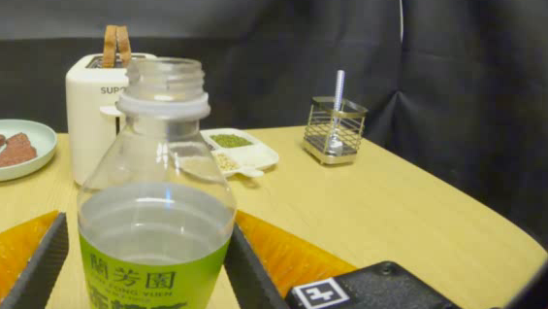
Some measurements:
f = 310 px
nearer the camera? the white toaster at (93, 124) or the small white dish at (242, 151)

the white toaster

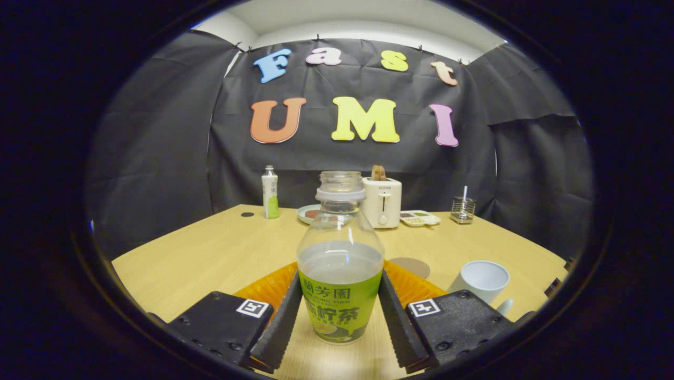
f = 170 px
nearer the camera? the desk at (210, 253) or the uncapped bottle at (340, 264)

the uncapped bottle

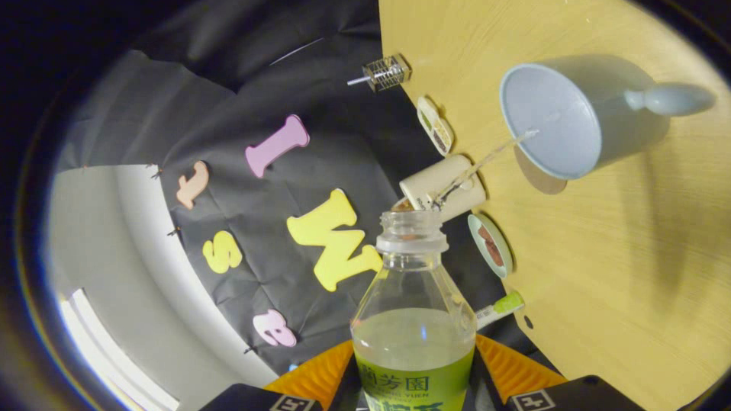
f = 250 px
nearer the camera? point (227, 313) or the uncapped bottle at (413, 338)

the uncapped bottle at (413, 338)

